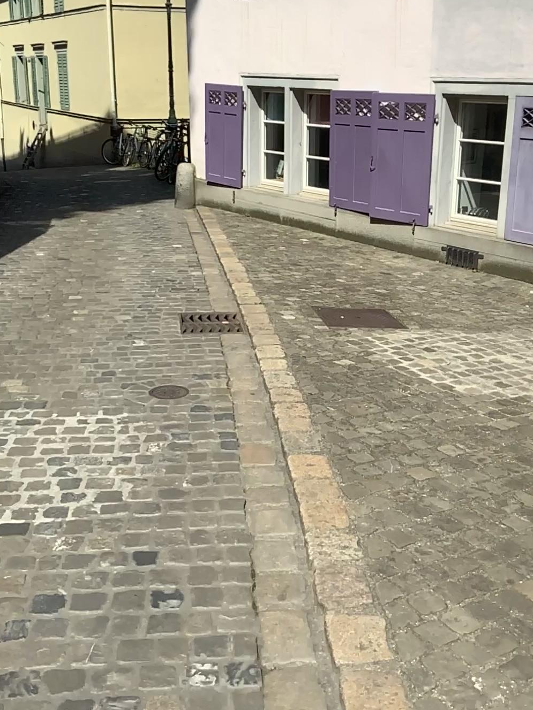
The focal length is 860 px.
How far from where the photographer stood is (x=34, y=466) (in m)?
3.19

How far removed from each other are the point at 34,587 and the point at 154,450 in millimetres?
989

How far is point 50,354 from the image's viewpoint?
468 cm

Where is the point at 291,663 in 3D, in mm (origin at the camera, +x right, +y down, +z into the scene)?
(60, 751, 2132)

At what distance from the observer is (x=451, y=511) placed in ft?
9.37

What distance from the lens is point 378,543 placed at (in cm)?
263

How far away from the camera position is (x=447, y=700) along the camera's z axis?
1962mm

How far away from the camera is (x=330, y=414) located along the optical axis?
3688mm

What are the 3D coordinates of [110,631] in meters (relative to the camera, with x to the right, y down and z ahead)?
(-0.40, 0.70, 2.24)

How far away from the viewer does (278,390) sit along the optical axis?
159 inches

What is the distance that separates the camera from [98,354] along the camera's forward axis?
4.70m

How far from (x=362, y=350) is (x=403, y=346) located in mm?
262

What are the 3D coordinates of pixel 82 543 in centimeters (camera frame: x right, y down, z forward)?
(-56, 57, 265)

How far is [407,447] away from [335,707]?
1505mm

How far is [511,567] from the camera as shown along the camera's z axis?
8.35 feet

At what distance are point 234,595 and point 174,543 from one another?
1.11 ft
